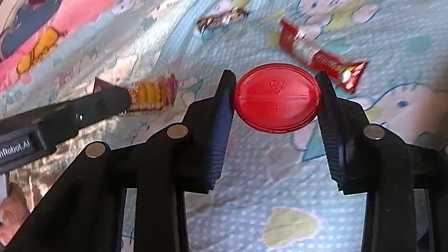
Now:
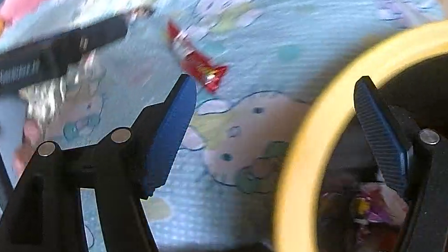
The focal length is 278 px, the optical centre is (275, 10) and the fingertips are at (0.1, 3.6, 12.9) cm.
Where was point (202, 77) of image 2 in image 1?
[338, 75]
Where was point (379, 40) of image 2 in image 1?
out of view
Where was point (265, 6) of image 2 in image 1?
[378, 1]
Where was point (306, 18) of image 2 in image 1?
[426, 10]
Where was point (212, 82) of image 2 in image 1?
[350, 80]
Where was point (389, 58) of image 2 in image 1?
out of view
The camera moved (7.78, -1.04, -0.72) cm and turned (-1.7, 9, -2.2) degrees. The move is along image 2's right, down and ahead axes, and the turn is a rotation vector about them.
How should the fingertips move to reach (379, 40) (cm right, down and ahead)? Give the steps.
Match in image 1: out of view, so can't triangulate
Depth: about 24.7 cm
Right of the camera: about 9.8 cm
Down from the camera: about 2.8 cm
Offset = (right, down, depth) - fingertips = (9.8, 2.8, 24.7) - (0.1, 3.6, 12.9) = (9.7, -0.8, 11.8) cm
Is that point where the fingertips would close? no
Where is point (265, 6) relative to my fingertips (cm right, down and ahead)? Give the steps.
Match in image 1: (378, 1)
Lens distortion: too large to triangulate
Depth: about 30.3 cm
Right of the camera = (x - centre x) * depth / focal length = (265 - 275) * 30.3 / 278 = -1.1 cm
Down from the camera = (y - centre y) * depth / focal length = (6 - 10) * 30.3 / 278 = -0.4 cm
Offset = (right, down, depth) - fingertips = (-1.1, -0.4, 30.3) - (0.1, 3.6, 12.9) = (-1.2, -4.0, 17.4) cm
Is that point where the fingertips would close? no
